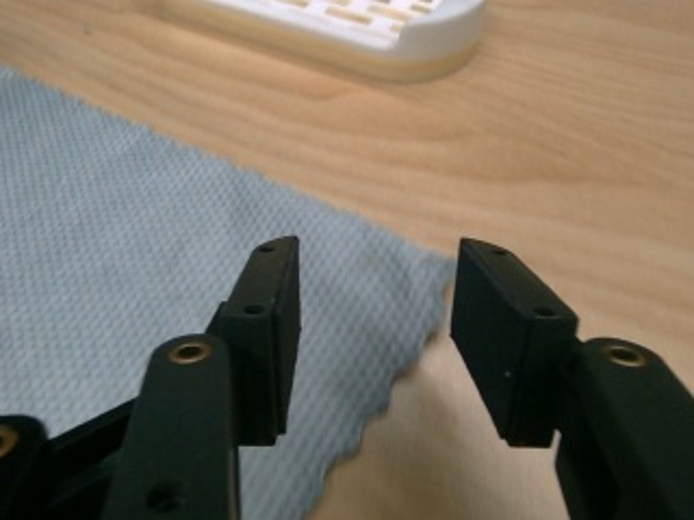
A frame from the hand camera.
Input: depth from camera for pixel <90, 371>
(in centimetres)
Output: 13.0 cm
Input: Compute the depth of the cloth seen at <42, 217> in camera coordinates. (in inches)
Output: 6.3 in
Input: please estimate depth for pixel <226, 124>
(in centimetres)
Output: 18.1 cm
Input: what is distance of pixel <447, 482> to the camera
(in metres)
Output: 0.112 m
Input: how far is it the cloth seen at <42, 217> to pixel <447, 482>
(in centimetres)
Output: 15.3 cm
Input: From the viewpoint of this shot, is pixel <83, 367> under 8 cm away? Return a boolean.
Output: False
